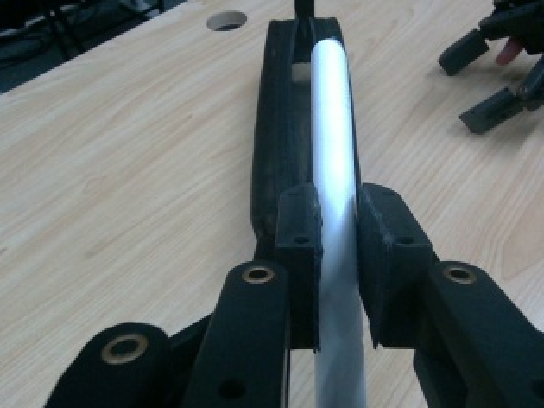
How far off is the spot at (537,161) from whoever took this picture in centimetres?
27 centimeters

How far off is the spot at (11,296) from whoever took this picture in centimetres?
26 centimeters

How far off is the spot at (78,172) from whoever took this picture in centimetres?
32 centimeters

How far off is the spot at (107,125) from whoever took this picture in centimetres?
36 centimeters

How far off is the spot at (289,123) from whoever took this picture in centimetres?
22 centimeters

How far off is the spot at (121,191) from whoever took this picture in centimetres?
30 centimeters

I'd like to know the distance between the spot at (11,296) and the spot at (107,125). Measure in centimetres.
17 centimeters

